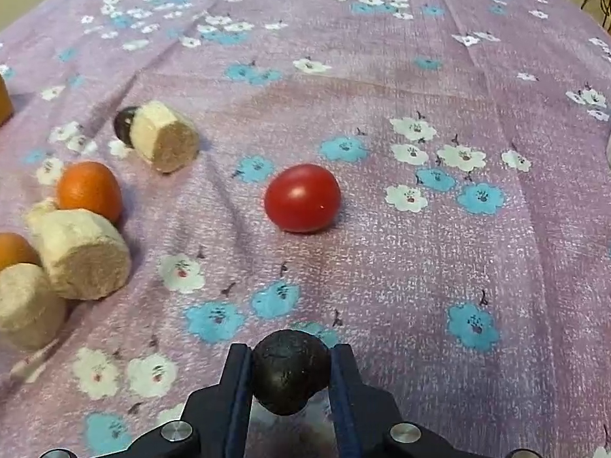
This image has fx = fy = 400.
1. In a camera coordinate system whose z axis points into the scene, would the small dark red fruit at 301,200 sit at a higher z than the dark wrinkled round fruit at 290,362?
Yes.
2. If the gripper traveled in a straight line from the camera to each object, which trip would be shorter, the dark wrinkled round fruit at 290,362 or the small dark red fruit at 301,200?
The dark wrinkled round fruit.
